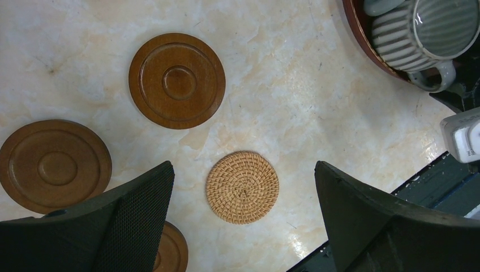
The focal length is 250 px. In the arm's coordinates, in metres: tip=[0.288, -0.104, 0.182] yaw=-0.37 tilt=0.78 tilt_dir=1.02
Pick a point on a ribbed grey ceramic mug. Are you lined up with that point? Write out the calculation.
Ribbed grey ceramic mug: pixel (425, 32)
Where the gripper would land if it went straight down: (221, 137)
Gap right in the image ≈ 0.248 m
Gap up in the image ≈ 0.132 m
Image right, in the arm's axes = (cos(yaw), sin(yaw)) = (cos(-0.37), sin(-0.37)) = (0.932, -0.362)
Image up, in the arm's axes = (-sin(yaw), cos(yaw)) = (0.362, 0.932)
Move = gap right * image right + gap up * image up = 0.248 * (0.932, -0.362) + 0.132 * (0.362, 0.932) = (0.279, 0.033) m
New position = tip + move = (0.288, -0.104) + (0.279, 0.033) = (0.567, -0.071) m
Length of the move = sqrt(0.279^2 + 0.033^2) = 0.281 m
Lined up (within 0.02 m)? 0.281 >= 0.02, so no
